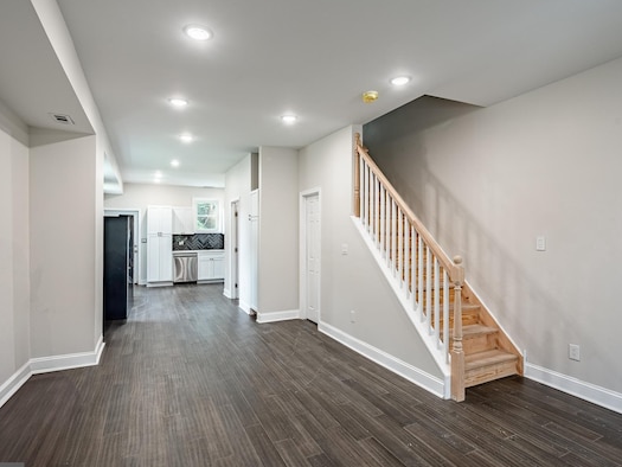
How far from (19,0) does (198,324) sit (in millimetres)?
4377

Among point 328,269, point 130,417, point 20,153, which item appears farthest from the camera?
point 328,269

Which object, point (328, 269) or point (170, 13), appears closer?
point (170, 13)

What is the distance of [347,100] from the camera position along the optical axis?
3.44 metres

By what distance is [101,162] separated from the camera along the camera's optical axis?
403cm

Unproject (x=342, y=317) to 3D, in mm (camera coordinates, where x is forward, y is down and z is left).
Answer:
(4367, 1048, -405)

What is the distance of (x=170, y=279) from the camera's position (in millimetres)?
9323

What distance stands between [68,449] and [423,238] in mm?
2965

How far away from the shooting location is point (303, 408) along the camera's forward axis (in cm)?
269

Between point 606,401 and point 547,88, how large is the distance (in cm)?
261

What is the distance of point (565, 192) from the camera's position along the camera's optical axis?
2.91 meters

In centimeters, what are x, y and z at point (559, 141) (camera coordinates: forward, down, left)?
(296, -79, -214)

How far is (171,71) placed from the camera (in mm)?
2877

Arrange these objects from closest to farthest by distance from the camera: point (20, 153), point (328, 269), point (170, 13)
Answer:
point (170, 13)
point (20, 153)
point (328, 269)

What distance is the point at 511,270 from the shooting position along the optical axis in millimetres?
3329

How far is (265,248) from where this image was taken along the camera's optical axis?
5.35m

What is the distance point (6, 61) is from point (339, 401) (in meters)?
3.22

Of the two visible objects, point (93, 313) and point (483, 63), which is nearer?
point (483, 63)

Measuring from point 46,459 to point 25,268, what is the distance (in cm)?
196

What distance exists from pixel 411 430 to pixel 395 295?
4.31 ft

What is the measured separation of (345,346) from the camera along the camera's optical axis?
13.7 ft

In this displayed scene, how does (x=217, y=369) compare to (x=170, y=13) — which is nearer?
(x=170, y=13)

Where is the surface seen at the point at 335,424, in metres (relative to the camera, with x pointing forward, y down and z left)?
(2.45, 1.35, -0.18)
